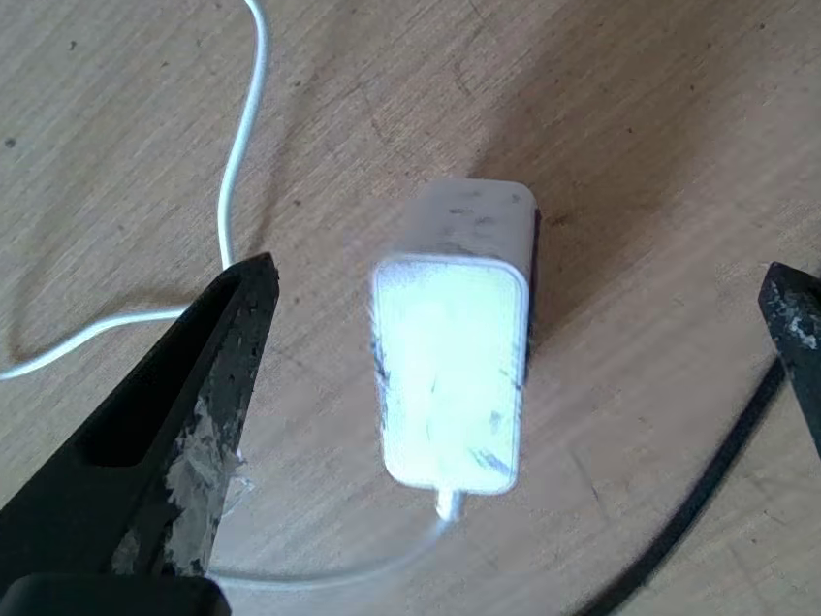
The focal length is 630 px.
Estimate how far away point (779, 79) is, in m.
0.157
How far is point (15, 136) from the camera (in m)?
0.184
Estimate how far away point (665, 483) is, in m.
0.179
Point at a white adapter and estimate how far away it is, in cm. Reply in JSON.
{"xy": [452, 278], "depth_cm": 11.2}
